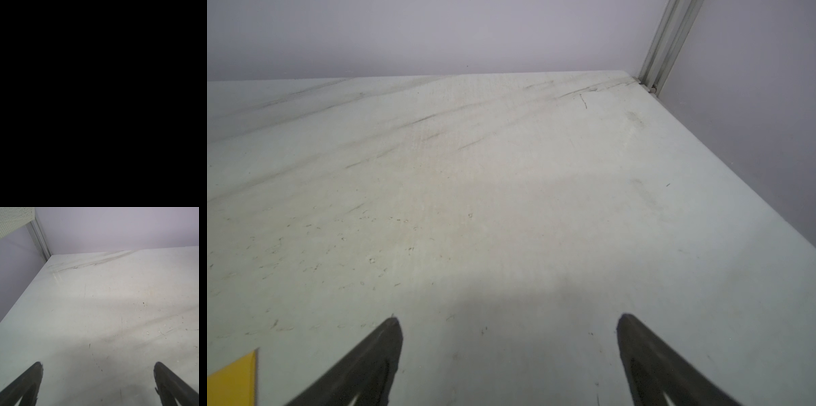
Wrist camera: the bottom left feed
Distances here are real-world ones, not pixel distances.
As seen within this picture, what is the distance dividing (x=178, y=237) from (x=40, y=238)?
1.497 ft

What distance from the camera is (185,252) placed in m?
0.321

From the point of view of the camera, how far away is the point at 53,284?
30.4 cm

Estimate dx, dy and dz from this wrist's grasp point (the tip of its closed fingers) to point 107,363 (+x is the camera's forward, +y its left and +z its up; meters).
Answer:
(0.067, -0.011, -0.028)

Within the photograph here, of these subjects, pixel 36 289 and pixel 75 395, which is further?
pixel 36 289

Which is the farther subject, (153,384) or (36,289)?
(36,289)

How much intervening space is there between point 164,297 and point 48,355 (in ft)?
0.774

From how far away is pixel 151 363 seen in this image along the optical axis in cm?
15.5

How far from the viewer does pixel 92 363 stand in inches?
6.53

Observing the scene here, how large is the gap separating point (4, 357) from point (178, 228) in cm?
51.9

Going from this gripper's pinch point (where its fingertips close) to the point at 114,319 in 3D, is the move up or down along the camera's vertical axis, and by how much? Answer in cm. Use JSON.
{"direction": "up", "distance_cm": 2.6}

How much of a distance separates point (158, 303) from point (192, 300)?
0.063 meters

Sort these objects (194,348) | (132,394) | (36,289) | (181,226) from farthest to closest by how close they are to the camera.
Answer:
(181,226)
(36,289)
(194,348)
(132,394)

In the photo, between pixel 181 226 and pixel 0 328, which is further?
pixel 181 226

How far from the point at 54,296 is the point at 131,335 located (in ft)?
0.647

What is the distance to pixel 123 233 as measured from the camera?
0.361m

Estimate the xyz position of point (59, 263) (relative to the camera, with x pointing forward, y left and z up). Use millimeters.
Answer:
(376, 137, 138)

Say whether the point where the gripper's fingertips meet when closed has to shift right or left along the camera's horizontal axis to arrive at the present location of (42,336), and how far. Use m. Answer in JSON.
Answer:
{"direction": "left", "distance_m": 0.104}

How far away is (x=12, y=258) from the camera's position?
0.304 metres

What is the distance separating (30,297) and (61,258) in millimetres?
182

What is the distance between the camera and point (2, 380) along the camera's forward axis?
0.550ft

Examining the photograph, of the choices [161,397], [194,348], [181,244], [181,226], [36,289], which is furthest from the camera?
[181,244]

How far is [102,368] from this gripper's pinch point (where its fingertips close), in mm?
72

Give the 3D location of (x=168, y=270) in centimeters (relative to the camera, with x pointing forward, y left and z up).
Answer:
(27.8, -17.2, 8.5)

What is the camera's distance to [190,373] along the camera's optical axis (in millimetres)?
143

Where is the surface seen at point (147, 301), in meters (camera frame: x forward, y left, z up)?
(0.224, -0.095, 0.009)

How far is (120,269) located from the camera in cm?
30.7
